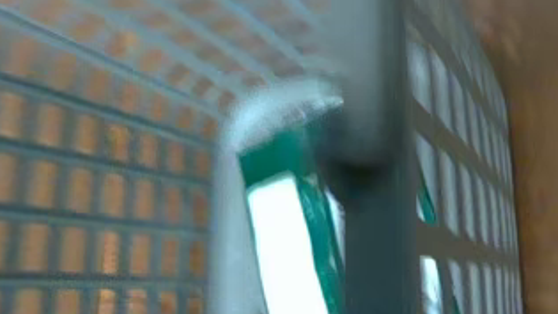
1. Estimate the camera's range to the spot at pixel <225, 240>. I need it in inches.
16.5 inches, roughly.
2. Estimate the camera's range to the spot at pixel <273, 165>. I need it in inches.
16.0 inches, roughly.
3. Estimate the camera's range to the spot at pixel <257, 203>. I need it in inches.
16.1 inches, roughly.
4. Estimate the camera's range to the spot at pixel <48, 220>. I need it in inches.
12.6 inches, roughly.
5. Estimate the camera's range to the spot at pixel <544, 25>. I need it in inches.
14.0 inches, roughly.
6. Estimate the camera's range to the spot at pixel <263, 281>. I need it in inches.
15.5 inches, roughly.
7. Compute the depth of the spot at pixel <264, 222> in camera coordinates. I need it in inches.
The camera is 15.9 inches from the spot at pixel <264, 222>.
